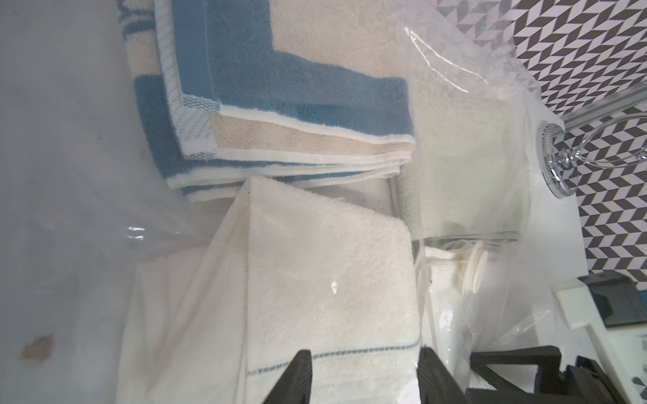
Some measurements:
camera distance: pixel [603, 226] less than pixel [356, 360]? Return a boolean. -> False
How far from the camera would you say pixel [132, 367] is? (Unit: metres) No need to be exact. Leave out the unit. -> 0.13
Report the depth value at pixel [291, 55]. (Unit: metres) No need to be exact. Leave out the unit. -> 0.17
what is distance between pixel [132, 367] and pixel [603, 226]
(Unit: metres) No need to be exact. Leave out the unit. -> 0.82
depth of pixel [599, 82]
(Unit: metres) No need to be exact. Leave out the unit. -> 0.47
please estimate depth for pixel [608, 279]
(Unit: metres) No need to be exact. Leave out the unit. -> 0.17
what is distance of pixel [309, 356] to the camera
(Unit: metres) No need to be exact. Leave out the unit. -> 0.09
